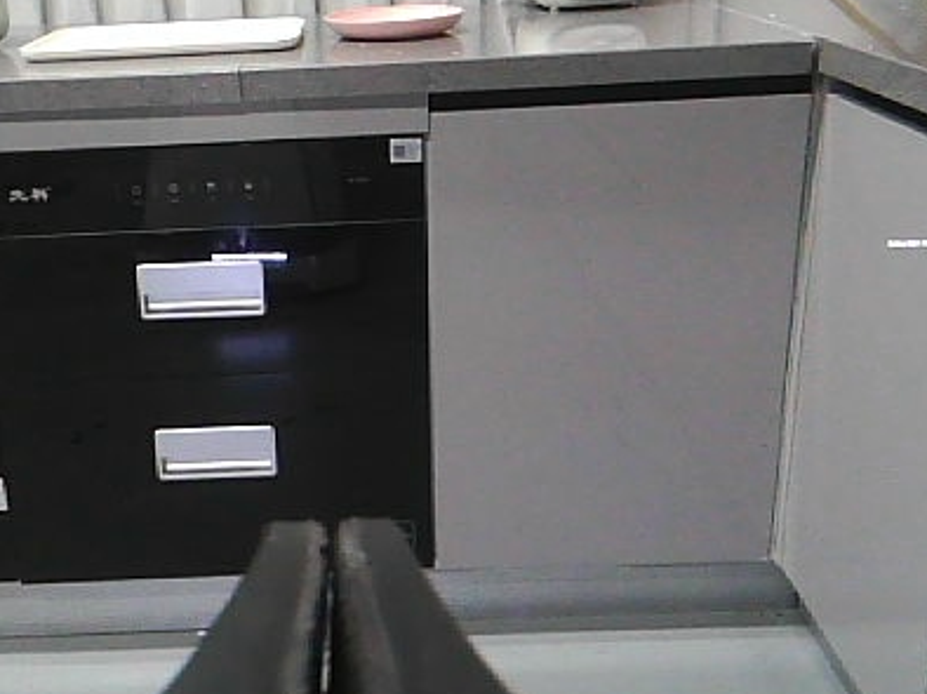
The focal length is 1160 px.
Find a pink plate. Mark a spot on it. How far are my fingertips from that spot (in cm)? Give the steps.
Where the fingertips would meet: pixel (334, 607), depth ≈ 12.0 cm
Pink plate: pixel (384, 24), depth ≈ 155.7 cm
Forward = object depth - fingertip depth = 155.7 - 12.0 = 143.7 cm
Right of the fingertips ≈ 6.9 cm
Down from the fingertips ≈ -42.2 cm
Straight-line distance = √(forward² + right² + down²) = √(143.7² + 6.9² + (-42.2)²) = 149.9 cm
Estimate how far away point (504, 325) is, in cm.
152.4
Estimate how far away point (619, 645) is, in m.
1.642
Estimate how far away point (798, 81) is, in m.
1.399
